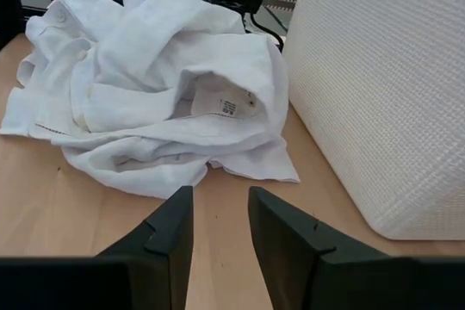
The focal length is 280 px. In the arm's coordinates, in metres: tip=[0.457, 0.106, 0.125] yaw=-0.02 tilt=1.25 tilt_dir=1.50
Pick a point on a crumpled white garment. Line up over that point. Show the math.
Crumpled white garment: pixel (152, 95)
Spot straight below the gripper: below the picture
Error right in the picture: about -0.048 m
Error up in the picture: about 0.198 m
Picture right, in the arm's axes = (cos(yaw), sin(yaw)) = (cos(-0.02), sin(-0.02)) = (1.000, -0.020)
Picture up, in the arm's axes = (-sin(yaw), cos(yaw)) = (0.020, 1.000)
Move = error right * picture right + error up * picture up = -0.048 * (1.000, -0.020) + 0.198 * (0.020, 1.000) = (-0.044, 0.199) m
Target = tip + move = (0.457, 0.106) + (-0.044, 0.199) = (0.413, 0.305) m
Length of the move = sqrt((-0.044)^2 + 0.199^2) = 0.204 m
Lined up before moving (within 0.02 m)? 0.204 >= 0.02, so no
